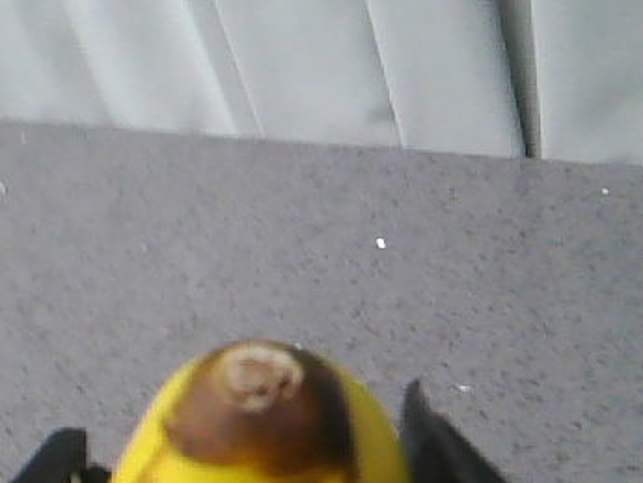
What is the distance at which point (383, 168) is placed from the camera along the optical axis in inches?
24.83

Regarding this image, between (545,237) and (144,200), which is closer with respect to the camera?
(545,237)

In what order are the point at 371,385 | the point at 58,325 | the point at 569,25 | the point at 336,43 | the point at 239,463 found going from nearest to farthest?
the point at 239,463 → the point at 371,385 → the point at 569,25 → the point at 58,325 → the point at 336,43

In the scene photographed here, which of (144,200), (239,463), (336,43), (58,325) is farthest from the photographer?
(144,200)

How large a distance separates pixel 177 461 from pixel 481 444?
367mm

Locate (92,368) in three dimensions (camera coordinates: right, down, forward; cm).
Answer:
(-13.5, 7.5, 53.1)

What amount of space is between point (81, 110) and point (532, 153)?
15.16 inches

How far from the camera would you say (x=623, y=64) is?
1.780ft

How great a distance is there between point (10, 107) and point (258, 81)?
28.5 centimetres

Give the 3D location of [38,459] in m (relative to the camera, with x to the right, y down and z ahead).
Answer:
(-0.031, 0.024, 0.099)

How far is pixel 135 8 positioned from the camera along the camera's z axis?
0.671 metres

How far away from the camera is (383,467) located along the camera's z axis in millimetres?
91

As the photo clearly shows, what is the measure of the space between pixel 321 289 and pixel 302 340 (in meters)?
0.042

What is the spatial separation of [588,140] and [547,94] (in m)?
0.041

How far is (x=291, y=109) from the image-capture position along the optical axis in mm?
664

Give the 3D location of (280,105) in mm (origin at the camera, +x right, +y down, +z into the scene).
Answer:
(-30, -99, 667)

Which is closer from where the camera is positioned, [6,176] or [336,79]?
[336,79]

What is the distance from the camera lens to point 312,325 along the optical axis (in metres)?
0.521

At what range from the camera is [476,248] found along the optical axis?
0.545 metres

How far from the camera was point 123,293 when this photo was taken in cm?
58.1

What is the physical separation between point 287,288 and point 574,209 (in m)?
0.173

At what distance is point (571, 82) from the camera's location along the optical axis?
559mm

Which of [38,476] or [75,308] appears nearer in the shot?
[38,476]
